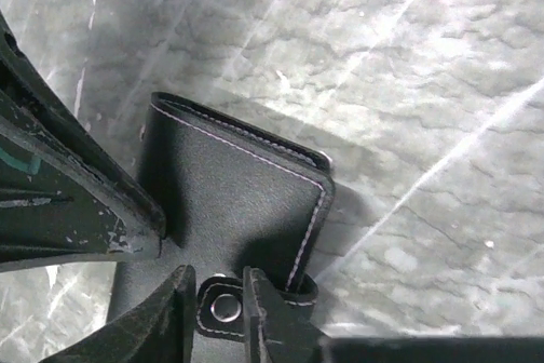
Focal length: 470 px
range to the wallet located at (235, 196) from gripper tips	3 centimeters.
